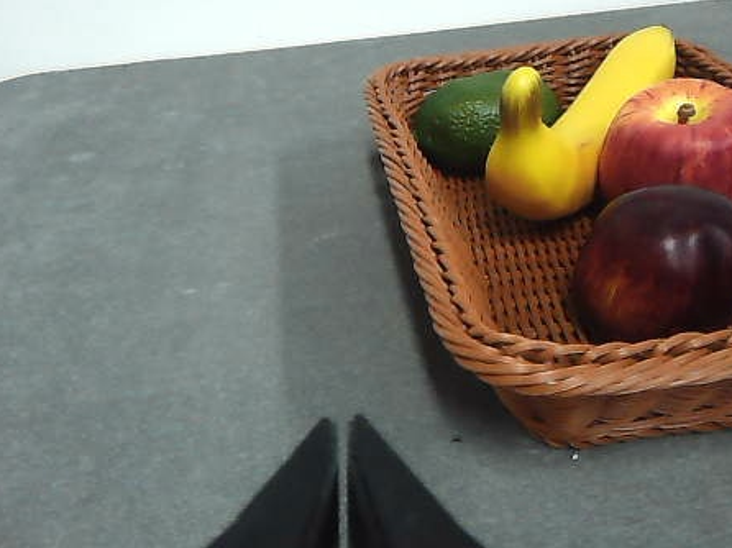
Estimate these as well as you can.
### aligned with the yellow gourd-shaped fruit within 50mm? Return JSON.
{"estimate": false}

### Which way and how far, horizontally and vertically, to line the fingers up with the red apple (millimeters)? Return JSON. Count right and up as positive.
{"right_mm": 142, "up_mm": 10}

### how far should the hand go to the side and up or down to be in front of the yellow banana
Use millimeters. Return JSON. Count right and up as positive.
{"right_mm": 144, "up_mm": 22}

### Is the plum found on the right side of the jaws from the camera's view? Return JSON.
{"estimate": true}

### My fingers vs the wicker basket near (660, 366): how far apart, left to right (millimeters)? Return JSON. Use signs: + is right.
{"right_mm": 90}

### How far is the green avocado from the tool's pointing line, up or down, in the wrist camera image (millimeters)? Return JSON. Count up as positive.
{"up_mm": 3}

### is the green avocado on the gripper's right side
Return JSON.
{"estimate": true}

